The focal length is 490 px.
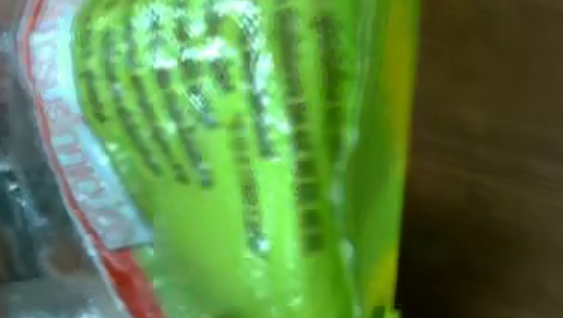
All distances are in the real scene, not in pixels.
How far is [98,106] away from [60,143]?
0.044 ft

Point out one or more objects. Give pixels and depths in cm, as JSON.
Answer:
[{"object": "bag", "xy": [238, 146], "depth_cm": 6.7}]

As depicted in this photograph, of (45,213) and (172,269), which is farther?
(45,213)

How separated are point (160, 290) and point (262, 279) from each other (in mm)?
25

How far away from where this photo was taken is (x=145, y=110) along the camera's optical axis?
73 mm

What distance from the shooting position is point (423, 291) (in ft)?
0.290

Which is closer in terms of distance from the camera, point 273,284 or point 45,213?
point 273,284

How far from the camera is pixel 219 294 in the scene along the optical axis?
77 mm

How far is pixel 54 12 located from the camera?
0.081 meters

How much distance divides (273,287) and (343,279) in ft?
0.034

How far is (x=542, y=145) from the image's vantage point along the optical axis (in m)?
0.074

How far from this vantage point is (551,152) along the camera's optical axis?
0.241ft

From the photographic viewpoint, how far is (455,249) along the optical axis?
8.4 cm

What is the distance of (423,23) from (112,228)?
6.3 centimetres

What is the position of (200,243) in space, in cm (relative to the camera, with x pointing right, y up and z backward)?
(-1.3, -1.3, -7.6)

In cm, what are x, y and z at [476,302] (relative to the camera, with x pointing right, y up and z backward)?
(3.4, -2.5, -8.4)

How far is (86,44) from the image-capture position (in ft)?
0.252

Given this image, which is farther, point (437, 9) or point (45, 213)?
point (45, 213)
